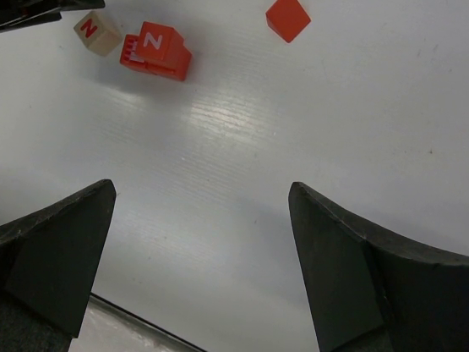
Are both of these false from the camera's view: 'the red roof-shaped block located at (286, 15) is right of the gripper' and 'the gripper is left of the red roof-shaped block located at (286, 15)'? No
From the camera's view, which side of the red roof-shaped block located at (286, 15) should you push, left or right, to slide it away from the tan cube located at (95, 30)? Left
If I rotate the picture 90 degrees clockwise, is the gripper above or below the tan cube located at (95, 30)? Below
